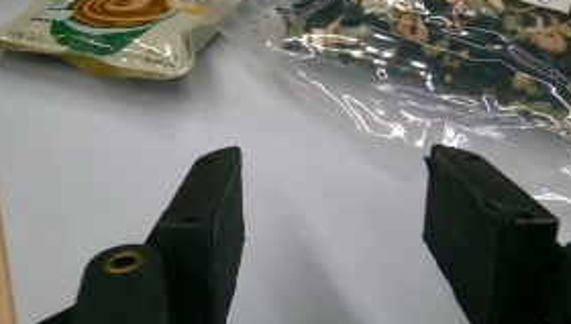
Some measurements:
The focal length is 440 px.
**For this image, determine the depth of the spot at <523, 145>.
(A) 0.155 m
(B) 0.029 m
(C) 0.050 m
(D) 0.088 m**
(A)

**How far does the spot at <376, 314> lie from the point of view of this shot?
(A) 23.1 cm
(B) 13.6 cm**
(B)

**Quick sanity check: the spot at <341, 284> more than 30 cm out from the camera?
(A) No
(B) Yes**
(A)

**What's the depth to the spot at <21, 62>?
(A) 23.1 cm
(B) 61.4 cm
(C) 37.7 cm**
(A)

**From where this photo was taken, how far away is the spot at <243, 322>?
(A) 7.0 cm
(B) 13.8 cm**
(B)

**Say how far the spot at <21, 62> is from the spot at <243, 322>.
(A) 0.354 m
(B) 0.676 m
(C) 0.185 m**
(C)

